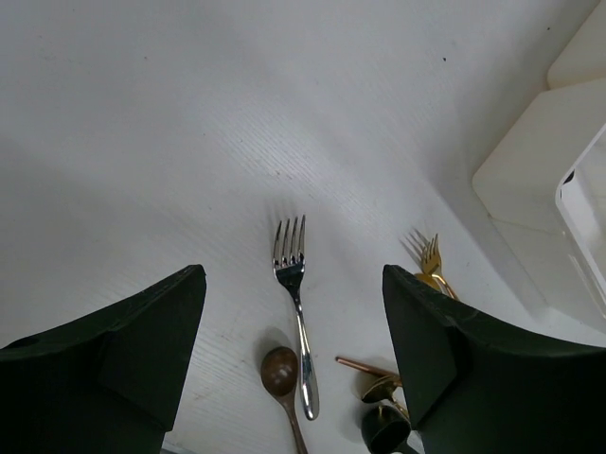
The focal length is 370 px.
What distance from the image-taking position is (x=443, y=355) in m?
0.084

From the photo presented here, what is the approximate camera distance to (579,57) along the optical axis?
0.343 m

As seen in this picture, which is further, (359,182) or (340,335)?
(340,335)

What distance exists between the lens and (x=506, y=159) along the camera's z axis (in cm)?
33.0

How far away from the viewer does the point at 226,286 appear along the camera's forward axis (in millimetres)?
273

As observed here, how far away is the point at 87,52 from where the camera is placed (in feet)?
0.685

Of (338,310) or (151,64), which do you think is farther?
(338,310)

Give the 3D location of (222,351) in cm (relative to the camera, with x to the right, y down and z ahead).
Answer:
(-6.4, 9.1, 28.2)

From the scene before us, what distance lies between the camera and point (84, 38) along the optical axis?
0.207 m

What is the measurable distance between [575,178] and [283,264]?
1.167 feet

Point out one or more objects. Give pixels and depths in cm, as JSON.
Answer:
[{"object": "silver fork", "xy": [295, 303], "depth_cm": 29.8}, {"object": "brown spoon", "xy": [279, 371], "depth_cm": 28.8}, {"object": "gold fork", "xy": [431, 261], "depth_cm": 35.2}]

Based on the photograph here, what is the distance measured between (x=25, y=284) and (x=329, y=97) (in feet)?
0.772

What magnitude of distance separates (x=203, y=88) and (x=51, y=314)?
17.1 centimetres

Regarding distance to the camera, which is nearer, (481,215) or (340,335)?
(340,335)

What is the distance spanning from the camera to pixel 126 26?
0.703 ft

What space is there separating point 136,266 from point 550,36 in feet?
1.419

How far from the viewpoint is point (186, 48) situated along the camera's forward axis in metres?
0.230

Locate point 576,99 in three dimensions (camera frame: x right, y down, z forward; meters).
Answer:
(0.231, -0.114, 0.313)
